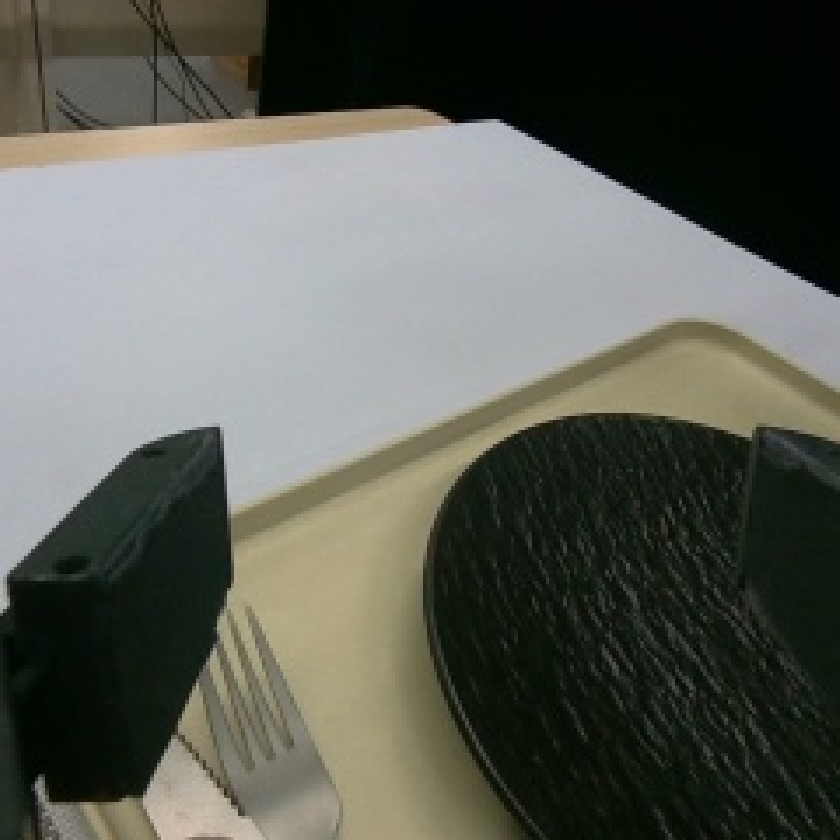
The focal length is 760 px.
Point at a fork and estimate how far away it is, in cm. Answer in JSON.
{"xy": [281, 782], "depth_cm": 19.8}
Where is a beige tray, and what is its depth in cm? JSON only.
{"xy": [334, 540], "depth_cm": 26.5}
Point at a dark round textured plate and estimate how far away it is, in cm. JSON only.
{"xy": [649, 729], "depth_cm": 22.0}
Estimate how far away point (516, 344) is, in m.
0.397
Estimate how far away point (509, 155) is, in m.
0.637
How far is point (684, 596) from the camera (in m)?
0.265
